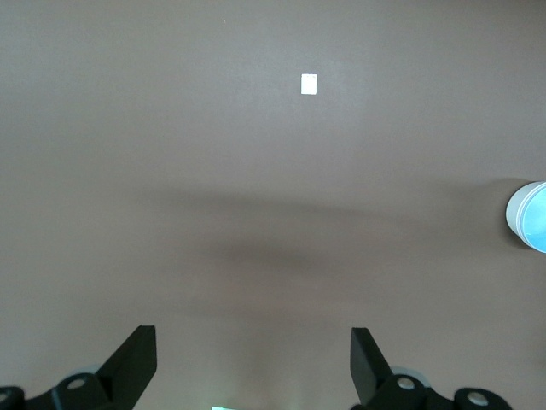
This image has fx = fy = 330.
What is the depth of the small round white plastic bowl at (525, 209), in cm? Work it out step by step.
Real span ≈ 9.6 cm
Edge pixels: (525, 185), (525, 243)
Span in pixels = 243 - 185 = 58 px
Distance from the camera = focal length × real span / span in pixels = 330 × 9.6 / 58 = 54.6 cm
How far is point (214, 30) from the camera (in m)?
0.523
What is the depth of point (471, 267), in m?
0.606
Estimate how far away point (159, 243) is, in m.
0.608
